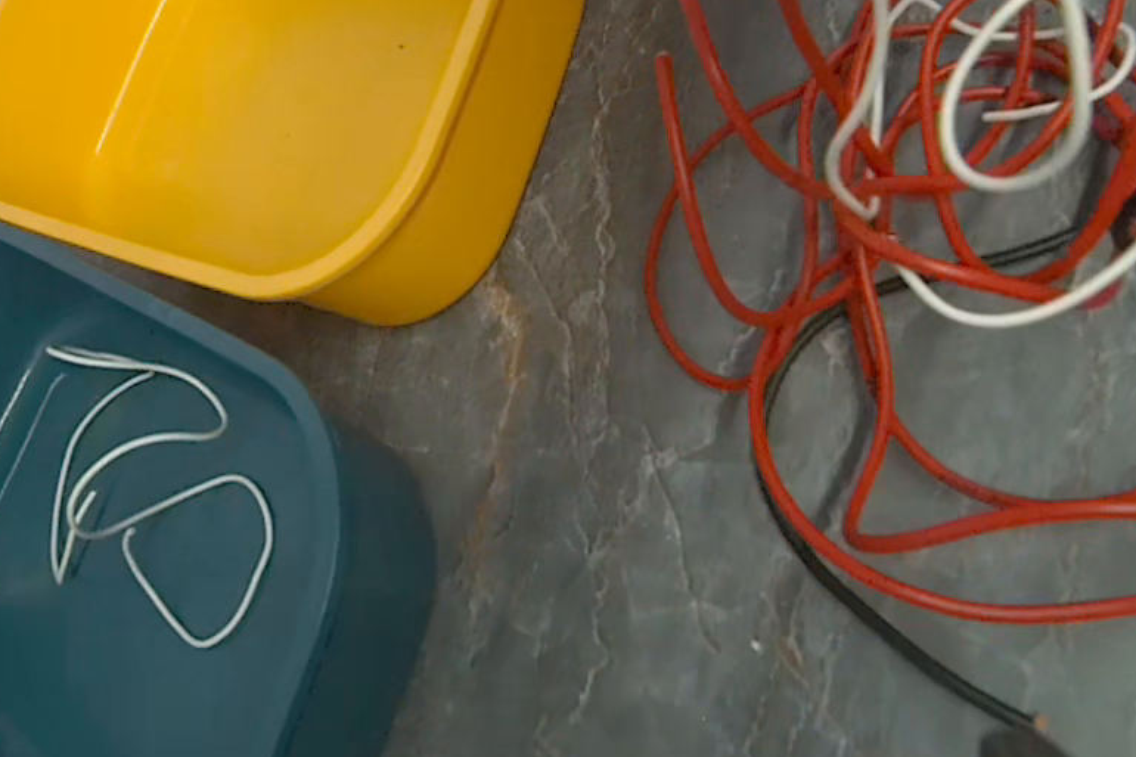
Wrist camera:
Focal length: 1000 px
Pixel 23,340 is 18 mm above the table.
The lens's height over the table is 250 mm.
